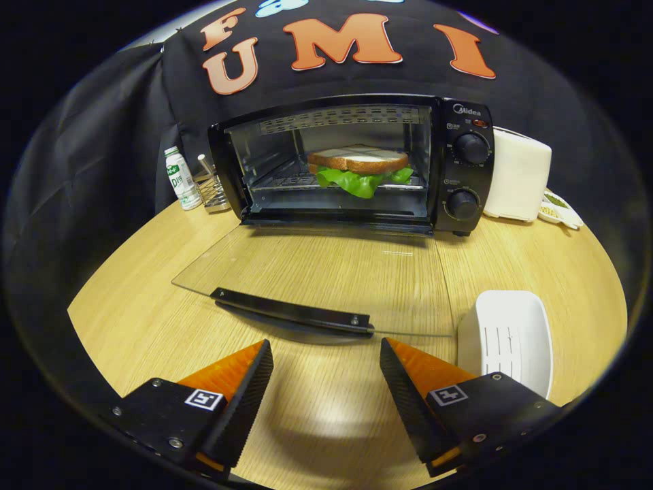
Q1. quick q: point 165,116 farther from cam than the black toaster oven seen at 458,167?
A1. yes

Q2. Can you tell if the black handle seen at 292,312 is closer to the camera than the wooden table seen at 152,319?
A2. yes

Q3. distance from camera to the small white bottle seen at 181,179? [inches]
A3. ~16.7 in

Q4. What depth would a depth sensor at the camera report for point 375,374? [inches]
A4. ~5.3 in

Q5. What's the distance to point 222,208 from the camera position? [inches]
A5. ~15.3 in

